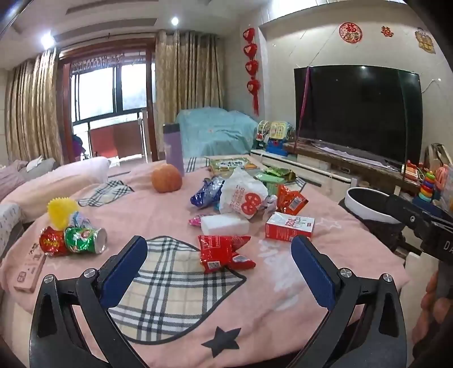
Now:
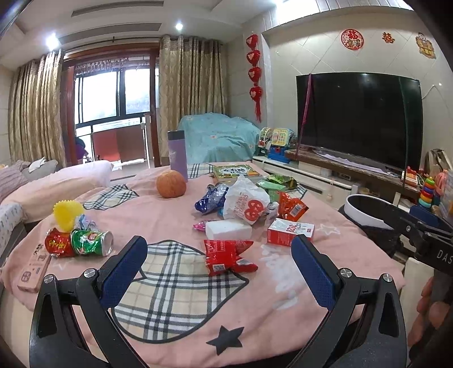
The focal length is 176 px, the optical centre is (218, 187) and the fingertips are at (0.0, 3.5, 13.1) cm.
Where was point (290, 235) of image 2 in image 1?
[290, 230]
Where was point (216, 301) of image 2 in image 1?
[212, 301]
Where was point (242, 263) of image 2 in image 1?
[239, 260]
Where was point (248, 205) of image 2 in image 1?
[245, 199]
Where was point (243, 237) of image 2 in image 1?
[240, 232]
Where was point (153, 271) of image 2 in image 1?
[147, 269]
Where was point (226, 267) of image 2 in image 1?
[221, 264]
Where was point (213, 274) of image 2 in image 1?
[208, 271]
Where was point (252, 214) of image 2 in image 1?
[250, 207]
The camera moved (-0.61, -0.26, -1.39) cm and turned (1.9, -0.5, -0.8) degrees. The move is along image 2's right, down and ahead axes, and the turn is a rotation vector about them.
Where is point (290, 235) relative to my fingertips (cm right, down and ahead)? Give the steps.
Same point in image 1: (290, 230)
Lens distortion: small
Without the rotation = (290, 230) rotated by (-1.9, 0.5, 0.8) degrees = (292, 237)
Disparity in x = 292 - 290 = 2 px, too small to triangulate
Depth by eye ≈ 28.3 cm
Right of the camera ≈ 12.9 cm
Down from the camera ≈ 8.7 cm
Offset = (right, down, depth) - fingertips = (12.9, 8.7, 28.3) - (0.0, 3.5, 13.1) = (12.9, 5.2, 15.2) cm
If I closed now, would that point be between the fingertips? no
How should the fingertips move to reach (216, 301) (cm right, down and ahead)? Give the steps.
Same point in image 1: (212, 301)
Lens distortion: too large to triangulate
Depth by eye ≈ 19.7 cm
Right of the camera ≈ -0.2 cm
Down from the camera ≈ 15.3 cm
Offset = (right, down, depth) - fingertips = (-0.2, 15.3, 19.7) - (0.0, 3.5, 13.1) = (-0.2, 11.8, 6.6) cm
If I closed now, would that point be between the fingertips? no
